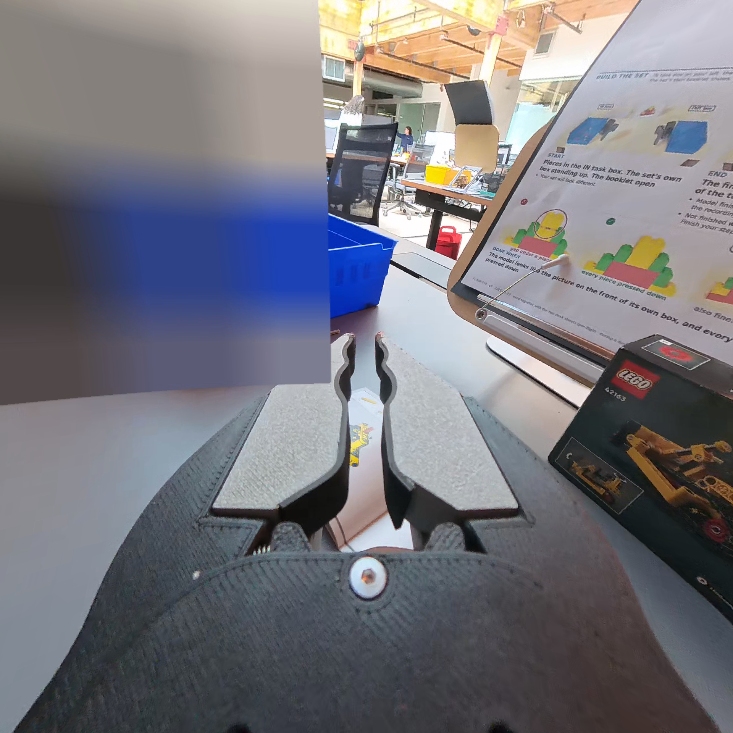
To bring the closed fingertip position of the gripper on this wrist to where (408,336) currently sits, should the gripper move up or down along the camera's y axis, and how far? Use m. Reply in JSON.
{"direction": "up", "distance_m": 0.028}

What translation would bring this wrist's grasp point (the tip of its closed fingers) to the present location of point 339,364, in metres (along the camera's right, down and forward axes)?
(-0.009, 0.013, -0.042)

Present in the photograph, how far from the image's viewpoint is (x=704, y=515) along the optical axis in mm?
183

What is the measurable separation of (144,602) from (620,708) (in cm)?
6.9

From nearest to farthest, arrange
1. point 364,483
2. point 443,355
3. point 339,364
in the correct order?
point 339,364 < point 364,483 < point 443,355

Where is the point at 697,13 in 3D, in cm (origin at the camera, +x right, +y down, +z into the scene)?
(29.6, -31.6, 27.5)

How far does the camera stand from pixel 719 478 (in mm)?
173

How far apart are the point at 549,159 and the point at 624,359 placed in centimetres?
24.8

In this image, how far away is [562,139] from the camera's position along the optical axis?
0.32 m

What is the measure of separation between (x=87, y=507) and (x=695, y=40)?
24.01 inches

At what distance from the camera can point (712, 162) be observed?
0.24m

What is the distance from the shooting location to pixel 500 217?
0.35m

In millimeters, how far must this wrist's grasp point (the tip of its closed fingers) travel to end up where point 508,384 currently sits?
270

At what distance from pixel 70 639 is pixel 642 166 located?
1.692ft

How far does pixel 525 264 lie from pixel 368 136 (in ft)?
5.11

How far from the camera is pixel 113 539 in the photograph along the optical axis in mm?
190

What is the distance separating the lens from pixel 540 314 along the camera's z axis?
12.30 inches

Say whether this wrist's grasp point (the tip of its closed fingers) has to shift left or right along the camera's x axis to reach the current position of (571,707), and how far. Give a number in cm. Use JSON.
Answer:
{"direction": "right", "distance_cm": 2.6}

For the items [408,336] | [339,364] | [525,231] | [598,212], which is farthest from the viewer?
[408,336]

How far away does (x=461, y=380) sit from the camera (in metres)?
0.36

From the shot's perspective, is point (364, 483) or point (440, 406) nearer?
point (440, 406)

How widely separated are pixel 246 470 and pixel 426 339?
0.38m

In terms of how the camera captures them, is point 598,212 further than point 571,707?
Yes

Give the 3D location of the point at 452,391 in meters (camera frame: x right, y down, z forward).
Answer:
(0.028, 0.008, 0.098)

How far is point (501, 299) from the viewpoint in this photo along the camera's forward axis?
339 millimetres

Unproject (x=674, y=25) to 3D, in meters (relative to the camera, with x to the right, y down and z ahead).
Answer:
(0.283, -0.313, 0.283)

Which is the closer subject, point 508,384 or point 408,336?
point 508,384
